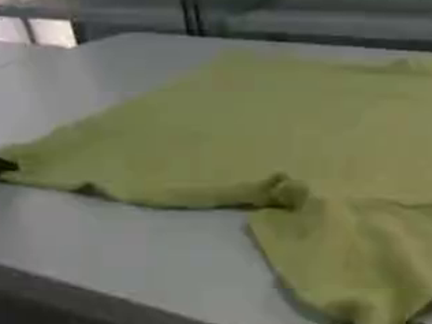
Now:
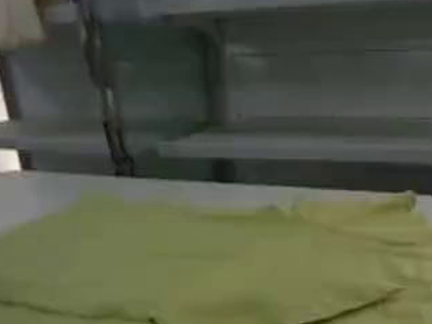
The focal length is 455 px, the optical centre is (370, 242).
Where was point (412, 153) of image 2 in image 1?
out of view
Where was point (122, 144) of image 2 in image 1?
[198, 16]
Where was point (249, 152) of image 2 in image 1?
[319, 28]
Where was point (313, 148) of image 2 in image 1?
[383, 25]
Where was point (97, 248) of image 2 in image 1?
[267, 88]
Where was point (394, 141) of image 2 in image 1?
out of view
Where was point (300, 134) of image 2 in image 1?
[365, 11]
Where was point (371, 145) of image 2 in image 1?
out of view
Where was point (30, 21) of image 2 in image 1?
out of view
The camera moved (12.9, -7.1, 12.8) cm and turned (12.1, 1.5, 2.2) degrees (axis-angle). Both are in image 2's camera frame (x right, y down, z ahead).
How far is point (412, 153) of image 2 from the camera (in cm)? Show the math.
Match in image 1: out of view, so can't triangulate
Estimated depth ≈ 108.7 cm
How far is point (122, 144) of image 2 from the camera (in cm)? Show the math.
Match in image 1: (198, 16)
Lens distortion: small
Without the rotation = (198, 16) rotated by (-12.1, -1.5, -2.2) degrees = (191, 131)
Shift in x = 191 − 122 = 69 px
Pixels from centre = 191 − 370 = -179 px
Depth = (focal length × move right − pixels from centre × move ahead) ÷ shift = (455 × 12.9 − (-179) × 12.8) ÷ 69 = (5869.5 − (-2291.2)) ÷ 69 = 8160.7 ÷ 69 = 118.3 cm
